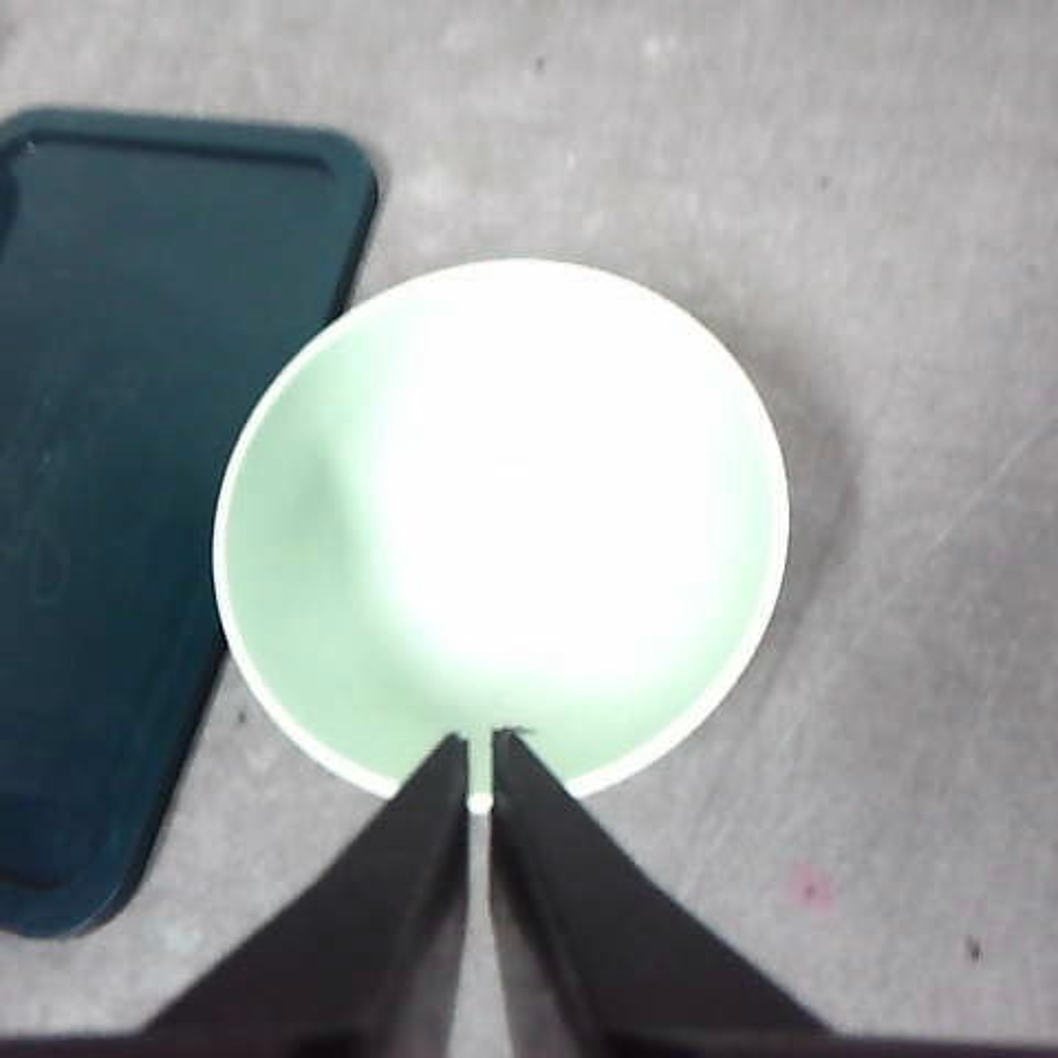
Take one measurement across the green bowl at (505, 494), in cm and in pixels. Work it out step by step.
Real span ≈ 13.4 cm
Opposite edges: (216, 577), (784, 489)
Span in pixels = sqrt((784 - 216)^2 + (577 - 489)^2) = 575 px
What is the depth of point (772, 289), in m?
0.297
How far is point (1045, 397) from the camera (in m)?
0.270
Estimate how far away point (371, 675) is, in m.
0.266
